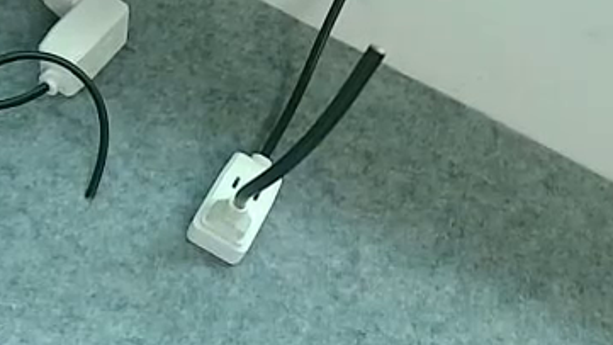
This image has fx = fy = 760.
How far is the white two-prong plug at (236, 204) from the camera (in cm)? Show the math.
Physical size: about 3.1 cm
Edge pixels: (209, 189), (264, 220)
Apparent size = sqrt((264 - 209)^2 + (220 - 189)^2) = 63 px
Distance = focal length * physical size / apparent size = 760 * 3.1 / 63 = 37.4 cm
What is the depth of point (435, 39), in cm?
41.4
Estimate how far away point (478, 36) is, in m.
0.40
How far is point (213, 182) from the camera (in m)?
0.40
